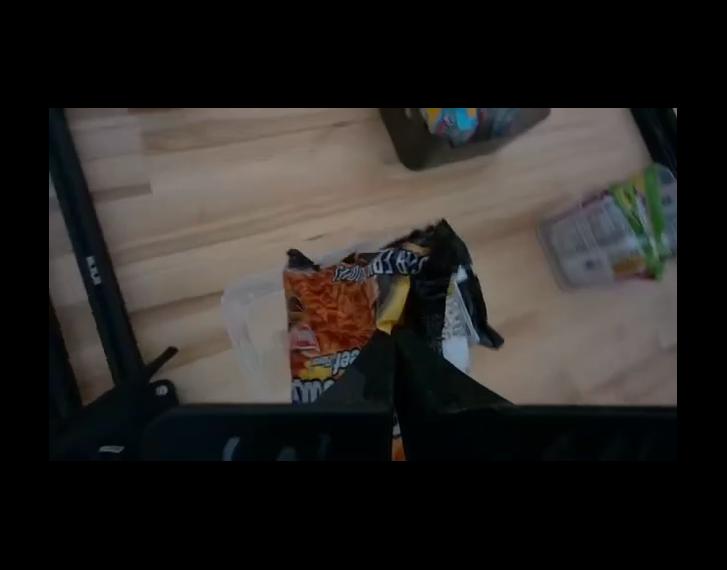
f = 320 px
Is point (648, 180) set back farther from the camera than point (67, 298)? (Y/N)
Y
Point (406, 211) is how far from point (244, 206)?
approx. 7.8 inches
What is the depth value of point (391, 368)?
approx. 2.9 inches
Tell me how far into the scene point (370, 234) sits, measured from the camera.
approx. 15.5 inches
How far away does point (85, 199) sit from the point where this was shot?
approx. 12.1 inches
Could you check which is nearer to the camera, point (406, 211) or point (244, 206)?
point (244, 206)
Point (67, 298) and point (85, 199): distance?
approx. 3.8 inches
